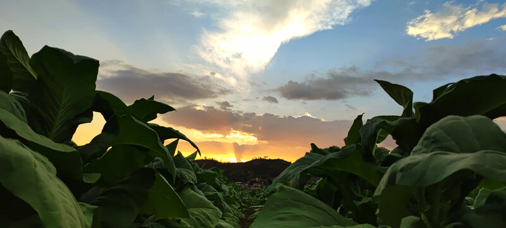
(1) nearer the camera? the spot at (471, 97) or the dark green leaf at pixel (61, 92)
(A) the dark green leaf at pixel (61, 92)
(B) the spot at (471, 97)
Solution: (B)
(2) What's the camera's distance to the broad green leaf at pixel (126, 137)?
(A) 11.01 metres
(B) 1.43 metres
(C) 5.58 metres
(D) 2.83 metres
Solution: (B)
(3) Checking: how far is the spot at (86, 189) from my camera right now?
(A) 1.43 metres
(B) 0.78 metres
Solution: (A)
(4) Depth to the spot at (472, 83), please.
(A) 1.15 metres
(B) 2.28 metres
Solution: (A)
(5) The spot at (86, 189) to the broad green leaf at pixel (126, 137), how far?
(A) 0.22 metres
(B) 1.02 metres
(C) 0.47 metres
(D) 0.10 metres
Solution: (A)
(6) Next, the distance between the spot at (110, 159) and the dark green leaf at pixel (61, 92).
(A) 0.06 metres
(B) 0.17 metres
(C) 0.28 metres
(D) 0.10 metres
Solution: (C)
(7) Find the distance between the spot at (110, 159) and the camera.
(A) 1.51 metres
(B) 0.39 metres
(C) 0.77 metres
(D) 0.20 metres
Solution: (A)
